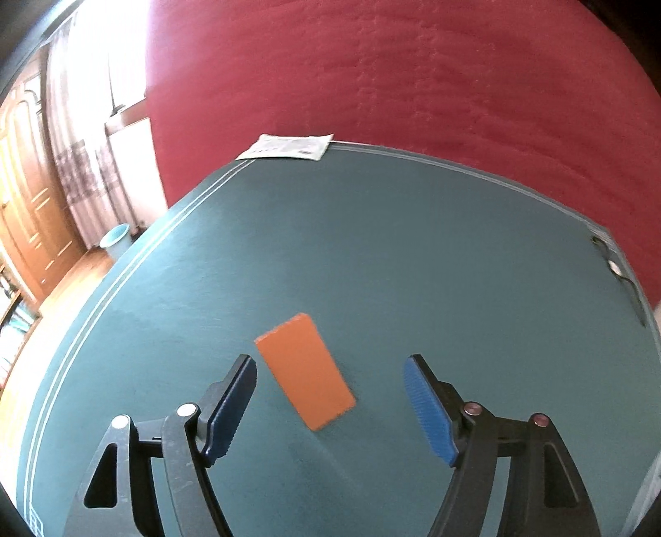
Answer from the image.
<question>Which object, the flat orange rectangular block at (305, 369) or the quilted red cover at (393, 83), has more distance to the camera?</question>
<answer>quilted red cover</answer>
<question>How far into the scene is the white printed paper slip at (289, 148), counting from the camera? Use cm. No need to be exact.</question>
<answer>37</answer>
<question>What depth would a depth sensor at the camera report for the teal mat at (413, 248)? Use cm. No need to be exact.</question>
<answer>21</answer>
